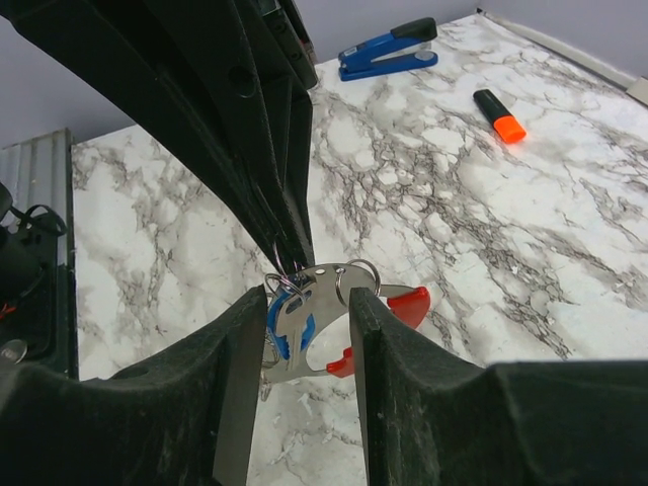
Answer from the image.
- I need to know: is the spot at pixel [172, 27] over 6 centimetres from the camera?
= yes
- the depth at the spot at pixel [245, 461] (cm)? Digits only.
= 10.6
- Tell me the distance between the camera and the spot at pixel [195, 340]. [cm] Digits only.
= 9.2
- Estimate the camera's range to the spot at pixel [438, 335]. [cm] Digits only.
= 33.7
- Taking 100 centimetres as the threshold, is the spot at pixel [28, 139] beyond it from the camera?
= no
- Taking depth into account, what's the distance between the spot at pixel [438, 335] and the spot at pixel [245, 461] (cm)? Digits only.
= 25.9
